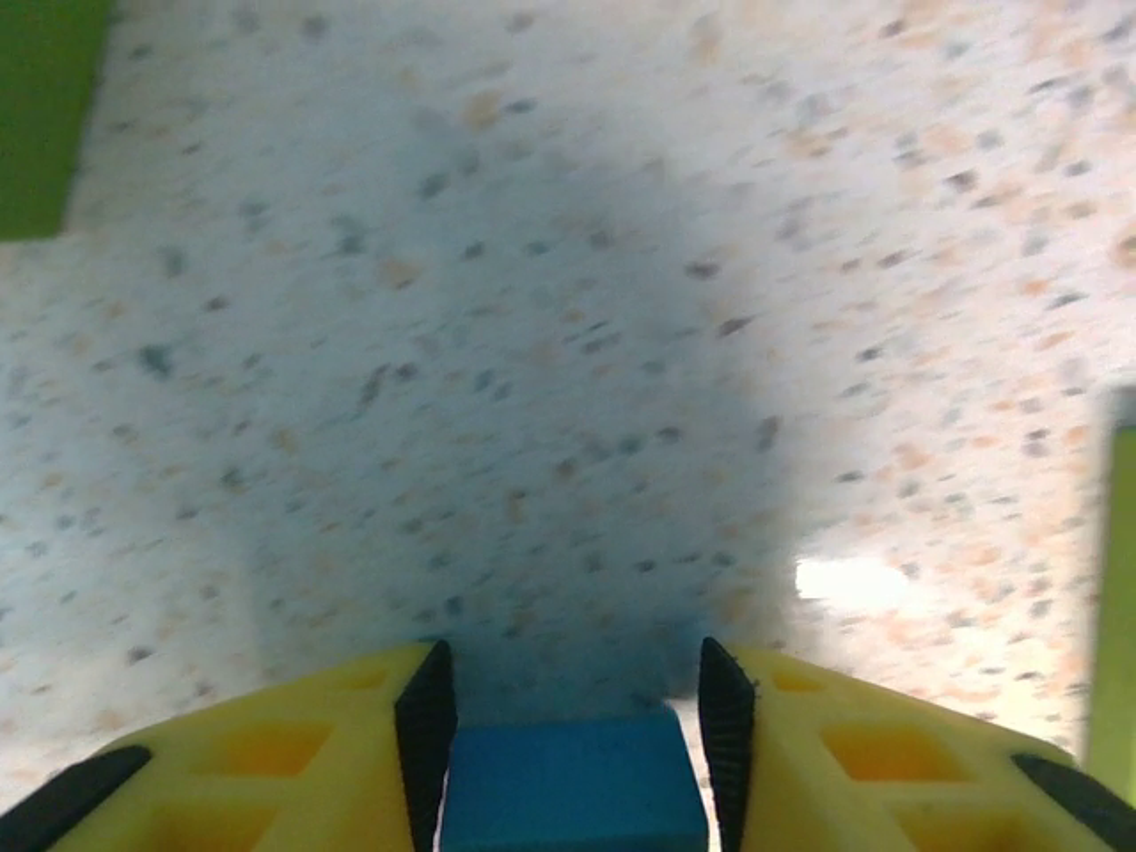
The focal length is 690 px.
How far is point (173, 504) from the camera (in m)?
0.084
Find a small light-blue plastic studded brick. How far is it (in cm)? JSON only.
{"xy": [568, 781], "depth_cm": 8.7}
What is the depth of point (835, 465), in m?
0.087
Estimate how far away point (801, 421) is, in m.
0.085
